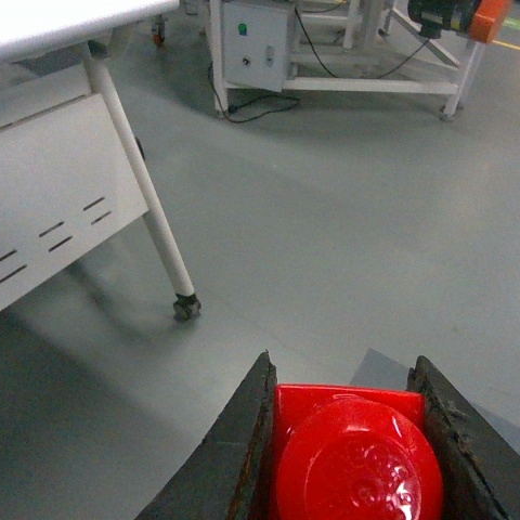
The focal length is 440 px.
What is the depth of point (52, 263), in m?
0.791
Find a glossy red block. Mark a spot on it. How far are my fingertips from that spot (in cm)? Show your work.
Where the fingertips would meet: at (339, 368), depth ≈ 10.1 cm
Glossy red block: at (351, 460), depth ≈ 6.8 cm
Forward = object depth − fingertip depth = 6.8 − 10.1 = -3.3 cm
Right of the fingertips ≈ -0.1 cm
Down from the fingertips ≈ 0.7 cm
Distance = √(forward² + right² + down²) = √((-3.3)² + (-0.1)² + 0.7²) = 3.4 cm
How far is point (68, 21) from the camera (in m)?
0.567
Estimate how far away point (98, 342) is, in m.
1.104
